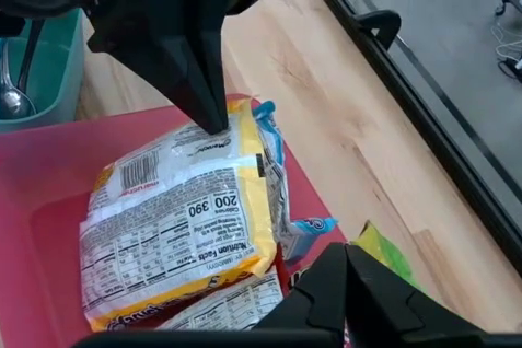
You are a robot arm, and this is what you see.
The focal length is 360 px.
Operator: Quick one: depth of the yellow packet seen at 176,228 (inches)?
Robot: 7.8 inches
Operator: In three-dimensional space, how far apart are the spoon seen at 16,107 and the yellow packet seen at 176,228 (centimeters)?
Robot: 18.4 centimeters
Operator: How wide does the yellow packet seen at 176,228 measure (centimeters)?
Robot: 12.3 centimeters
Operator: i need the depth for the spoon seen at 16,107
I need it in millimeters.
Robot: 268 millimeters
